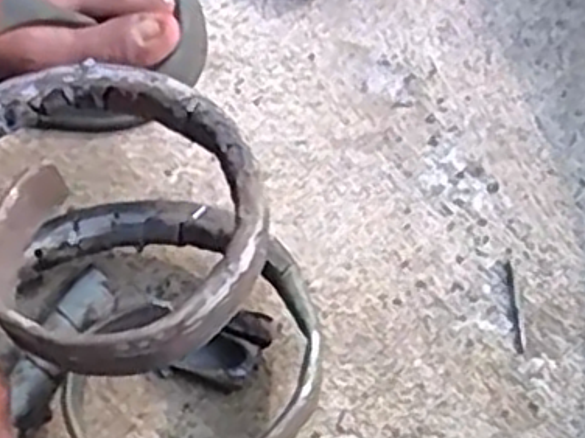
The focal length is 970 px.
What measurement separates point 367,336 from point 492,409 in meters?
0.063

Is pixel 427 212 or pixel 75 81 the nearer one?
pixel 75 81

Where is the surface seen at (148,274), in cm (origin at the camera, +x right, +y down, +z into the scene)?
(-6.5, 2.5, 44.4)

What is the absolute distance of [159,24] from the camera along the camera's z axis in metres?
0.466

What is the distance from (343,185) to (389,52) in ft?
0.271

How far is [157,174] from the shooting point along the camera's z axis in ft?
1.538

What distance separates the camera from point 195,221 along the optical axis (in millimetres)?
415

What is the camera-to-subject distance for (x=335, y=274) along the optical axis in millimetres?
445

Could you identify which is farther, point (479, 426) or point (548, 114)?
point (548, 114)

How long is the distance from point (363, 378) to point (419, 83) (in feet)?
0.526

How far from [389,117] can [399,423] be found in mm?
156

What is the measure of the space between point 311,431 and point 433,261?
98 millimetres

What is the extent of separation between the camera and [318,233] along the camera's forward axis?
0.455 metres

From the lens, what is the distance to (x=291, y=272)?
40.2cm

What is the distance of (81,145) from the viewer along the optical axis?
0.474 meters

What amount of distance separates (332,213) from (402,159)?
0.045m

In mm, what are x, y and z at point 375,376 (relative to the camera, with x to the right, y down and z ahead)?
(37, 69, 421)

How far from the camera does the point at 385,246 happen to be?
0.451m

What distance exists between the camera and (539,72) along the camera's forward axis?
1.627ft

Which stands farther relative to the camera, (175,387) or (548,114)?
(548,114)

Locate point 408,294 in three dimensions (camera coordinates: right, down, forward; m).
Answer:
(0.053, 0.034, 0.440)
